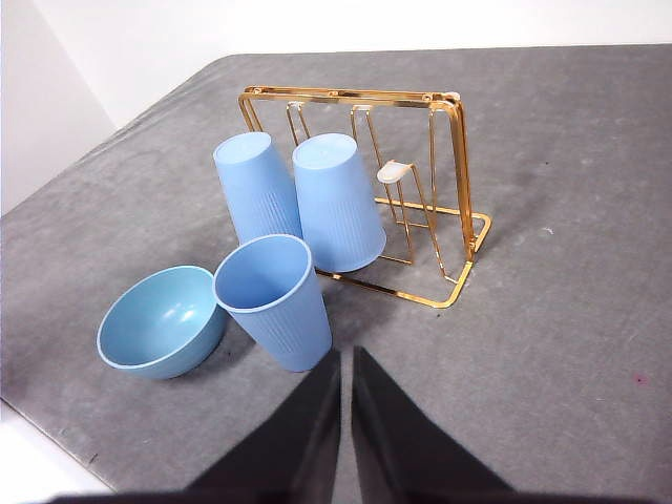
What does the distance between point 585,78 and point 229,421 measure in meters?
0.609

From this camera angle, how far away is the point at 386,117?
2.317ft

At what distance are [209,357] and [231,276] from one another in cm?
11.9

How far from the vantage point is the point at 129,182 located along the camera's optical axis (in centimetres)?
78.2

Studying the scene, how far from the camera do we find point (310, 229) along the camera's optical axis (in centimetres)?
42.6

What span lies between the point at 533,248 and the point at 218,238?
0.375 metres

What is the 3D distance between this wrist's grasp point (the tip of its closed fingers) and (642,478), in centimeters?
28.3

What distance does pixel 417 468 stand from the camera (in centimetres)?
7.1

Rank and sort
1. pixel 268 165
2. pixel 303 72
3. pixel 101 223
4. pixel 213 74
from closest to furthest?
pixel 268 165 < pixel 101 223 < pixel 303 72 < pixel 213 74

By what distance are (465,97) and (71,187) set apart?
67.3 cm

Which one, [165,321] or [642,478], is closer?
[642,478]

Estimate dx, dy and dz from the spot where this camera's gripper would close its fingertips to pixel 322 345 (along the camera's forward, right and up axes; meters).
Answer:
(0.296, -0.020, -0.055)

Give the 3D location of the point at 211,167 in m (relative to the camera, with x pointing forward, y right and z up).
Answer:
(0.744, -0.208, 0.131)

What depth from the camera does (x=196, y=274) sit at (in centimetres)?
48.5

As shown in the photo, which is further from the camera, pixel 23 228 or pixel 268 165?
pixel 23 228

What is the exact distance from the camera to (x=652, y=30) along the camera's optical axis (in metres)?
0.638

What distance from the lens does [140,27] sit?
102.6 cm

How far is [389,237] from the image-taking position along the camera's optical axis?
520mm

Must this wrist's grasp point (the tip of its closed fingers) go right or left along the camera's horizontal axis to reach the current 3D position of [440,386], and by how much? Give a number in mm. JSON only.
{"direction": "right", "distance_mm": 76}

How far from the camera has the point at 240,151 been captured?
0.440 meters

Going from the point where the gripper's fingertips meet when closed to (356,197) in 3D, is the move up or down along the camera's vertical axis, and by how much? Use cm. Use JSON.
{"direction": "up", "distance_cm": 7.5}

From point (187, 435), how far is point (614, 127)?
21.94 inches

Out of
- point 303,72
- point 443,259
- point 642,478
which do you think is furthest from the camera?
point 303,72

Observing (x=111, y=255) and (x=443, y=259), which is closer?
(x=443, y=259)

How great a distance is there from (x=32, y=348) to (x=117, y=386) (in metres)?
0.157

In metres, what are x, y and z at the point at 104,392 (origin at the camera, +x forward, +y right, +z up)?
(0.473, -0.238, -0.141)

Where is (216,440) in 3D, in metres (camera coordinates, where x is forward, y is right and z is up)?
(0.402, -0.108, -0.161)
